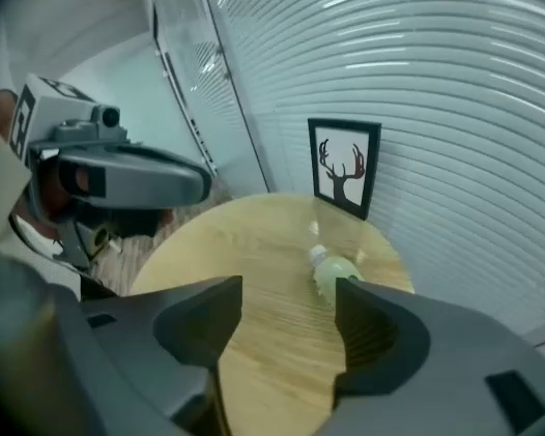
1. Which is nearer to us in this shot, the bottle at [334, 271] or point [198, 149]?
The bottle at [334, 271] is the nearer one.
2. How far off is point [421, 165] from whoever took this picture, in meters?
Close to 0.184 m.
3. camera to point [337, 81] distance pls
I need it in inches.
8.4 in, roughly.
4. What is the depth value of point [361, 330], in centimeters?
Close to 5.9 cm.
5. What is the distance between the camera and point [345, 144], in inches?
Point [345, 144] sits about 9.9 in away.
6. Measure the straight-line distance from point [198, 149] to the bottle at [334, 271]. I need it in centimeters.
Close to 190.7 cm.
